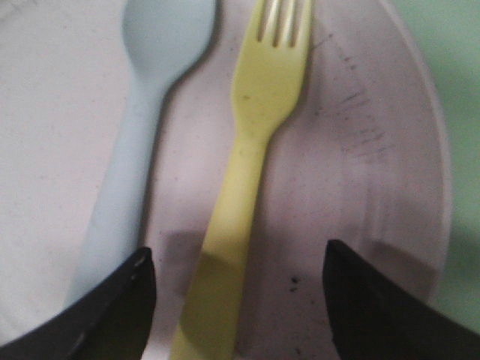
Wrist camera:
(1) Is my end effector aligned on the fork near <268, 75> inside 4.2 cm? Answer yes or no.
Solution: no
(2) Which one is the hand closer to, the plate near <357, 172> or the pale blue spoon near <167, 33>? Reply in plain English.
Solution: That's the plate.
(3) How far forward along the gripper's axis does the fork near <268, 75> sit relative to the gripper's fingertips? Roughly is fine. Reply in plain English.
Solution: Still 4 cm.
